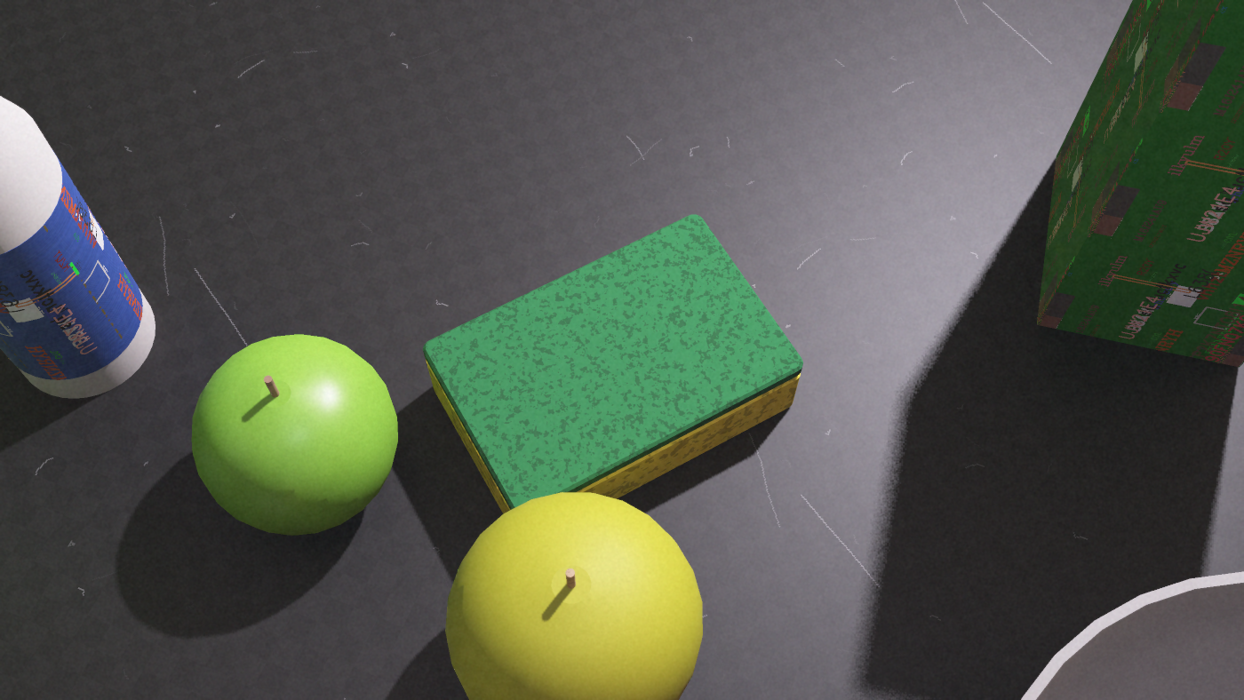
the depth at the sponge seen at column 614, row 369 in meters? Roughly is fine. Just the number. Answer: 0.45
depth of the surface at column 710, row 314
[meters] Roughly is fine. Just the number. Answer: 0.46
Compute the norm of the vector from the surface at column 1040, row 227 to the sponge seen at column 614, row 369. [meters] Roughly is fine. Just the number. Answer: 0.18
Determine the distance from the surface at column 580, row 277 to the surface at column 710, row 314. [meters] Roughly is fine. Just the number. Answer: 0.05
How far into the scene is the surface at column 1040, row 227, counting from the camera in meters? Roughly is fine. Just the number. Answer: 0.51
